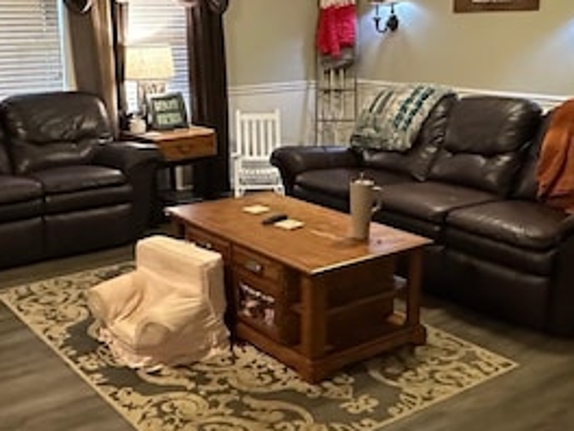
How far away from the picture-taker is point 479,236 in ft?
12.1

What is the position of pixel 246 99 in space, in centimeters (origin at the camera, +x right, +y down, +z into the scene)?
(-37, -105, 652)

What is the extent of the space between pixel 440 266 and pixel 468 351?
1.98 feet

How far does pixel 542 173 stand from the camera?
4.07 m

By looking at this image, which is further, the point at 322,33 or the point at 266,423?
the point at 322,33

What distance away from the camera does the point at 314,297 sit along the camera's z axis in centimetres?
300

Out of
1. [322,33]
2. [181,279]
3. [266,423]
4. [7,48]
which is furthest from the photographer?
[322,33]

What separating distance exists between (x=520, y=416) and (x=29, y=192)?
2.98 m

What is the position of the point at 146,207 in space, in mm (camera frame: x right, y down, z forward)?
(-954, -57, 4945)

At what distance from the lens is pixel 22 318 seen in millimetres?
3686

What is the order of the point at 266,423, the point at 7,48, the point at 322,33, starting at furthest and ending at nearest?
the point at 322,33
the point at 7,48
the point at 266,423

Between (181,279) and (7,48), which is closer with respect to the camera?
(181,279)

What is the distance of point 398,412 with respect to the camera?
287 centimetres

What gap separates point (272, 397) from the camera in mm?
2964

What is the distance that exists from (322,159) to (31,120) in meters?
2.01

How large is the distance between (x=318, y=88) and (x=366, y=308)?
161 inches

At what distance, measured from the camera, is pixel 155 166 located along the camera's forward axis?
4.93 metres

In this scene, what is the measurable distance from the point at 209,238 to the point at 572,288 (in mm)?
1676

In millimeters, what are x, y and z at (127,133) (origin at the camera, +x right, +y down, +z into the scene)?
(-1215, -622, 5492)

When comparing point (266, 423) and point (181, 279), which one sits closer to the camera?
point (266, 423)

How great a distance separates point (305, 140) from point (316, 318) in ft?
13.7

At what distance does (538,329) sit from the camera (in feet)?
11.7

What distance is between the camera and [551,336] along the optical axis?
3538mm
